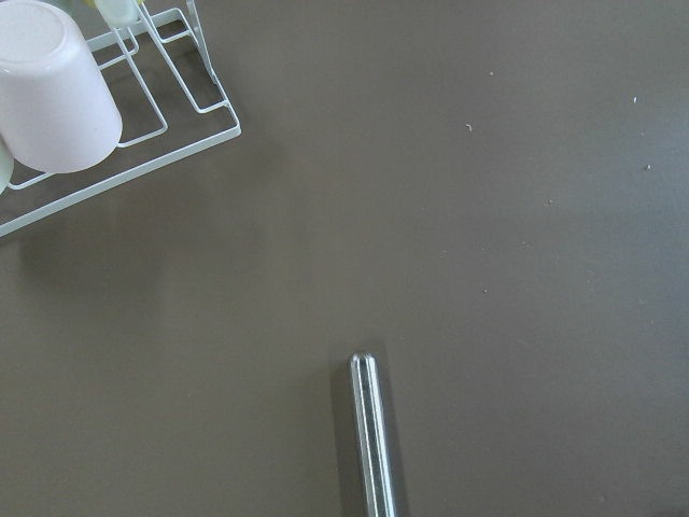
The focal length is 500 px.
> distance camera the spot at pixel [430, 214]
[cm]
It's roughly 44.7 centimetres from the lens.
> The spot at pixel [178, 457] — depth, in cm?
38.1 centimetres from the camera.
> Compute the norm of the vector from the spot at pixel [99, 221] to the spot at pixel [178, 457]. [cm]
Just about 20.2 centimetres.
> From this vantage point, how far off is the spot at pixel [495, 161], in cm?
About 46.6 centimetres.
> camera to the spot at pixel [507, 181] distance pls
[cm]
Depth: 46.2 centimetres.
